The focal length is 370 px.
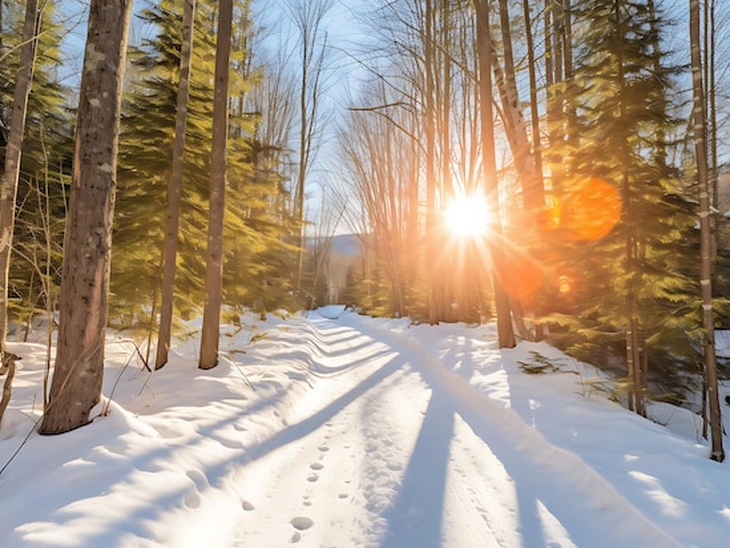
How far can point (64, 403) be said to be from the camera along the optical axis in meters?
3.12

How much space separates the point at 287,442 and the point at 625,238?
5.10 meters

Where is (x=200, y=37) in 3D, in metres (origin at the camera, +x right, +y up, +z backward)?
(-3.33, 4.76, -7.38)

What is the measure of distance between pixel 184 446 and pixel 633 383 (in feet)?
17.4

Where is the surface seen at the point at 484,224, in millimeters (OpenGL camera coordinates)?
(3180, 1333, -9996)

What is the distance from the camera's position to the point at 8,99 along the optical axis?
8.28m

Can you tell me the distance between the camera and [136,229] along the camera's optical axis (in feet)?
21.6

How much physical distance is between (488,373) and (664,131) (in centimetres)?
454

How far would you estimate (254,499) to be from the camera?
2.96 metres

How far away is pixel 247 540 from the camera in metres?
2.45

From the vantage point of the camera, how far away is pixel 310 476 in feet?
11.1

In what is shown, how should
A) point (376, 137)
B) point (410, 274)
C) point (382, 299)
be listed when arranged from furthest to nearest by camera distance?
point (382, 299)
point (410, 274)
point (376, 137)

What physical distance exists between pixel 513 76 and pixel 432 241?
8362mm

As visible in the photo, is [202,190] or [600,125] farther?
[202,190]

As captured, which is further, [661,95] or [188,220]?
[188,220]

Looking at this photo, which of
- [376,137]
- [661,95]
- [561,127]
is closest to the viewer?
[661,95]

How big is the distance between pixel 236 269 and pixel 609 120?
7.24 m

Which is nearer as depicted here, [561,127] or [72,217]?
[72,217]

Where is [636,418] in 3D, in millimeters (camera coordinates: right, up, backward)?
(3070, -1635, -4302)

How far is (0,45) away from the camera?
8715 millimetres

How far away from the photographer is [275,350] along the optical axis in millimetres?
8636

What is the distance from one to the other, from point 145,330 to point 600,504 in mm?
7052

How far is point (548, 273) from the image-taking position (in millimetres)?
7234
